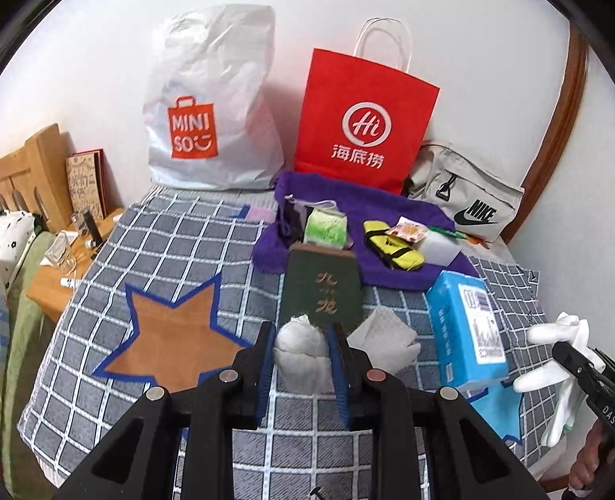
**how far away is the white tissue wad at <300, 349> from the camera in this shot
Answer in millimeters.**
112 mm.

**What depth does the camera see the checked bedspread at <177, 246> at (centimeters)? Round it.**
Roughly 31 cm.

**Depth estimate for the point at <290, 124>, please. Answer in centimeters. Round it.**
Roughly 47 cm from the viewpoint.

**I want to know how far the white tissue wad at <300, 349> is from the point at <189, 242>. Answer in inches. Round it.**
That's roughly 11 in.

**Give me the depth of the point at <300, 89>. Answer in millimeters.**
That's 422 mm.

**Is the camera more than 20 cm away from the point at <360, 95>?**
yep

